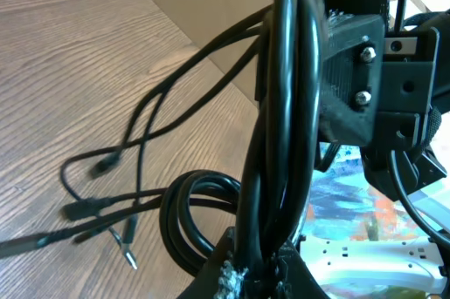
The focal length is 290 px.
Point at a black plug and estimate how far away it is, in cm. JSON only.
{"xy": [106, 165], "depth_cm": 46.9}
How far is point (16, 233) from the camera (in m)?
0.34
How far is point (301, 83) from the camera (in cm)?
7.5
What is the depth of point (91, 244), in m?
0.40
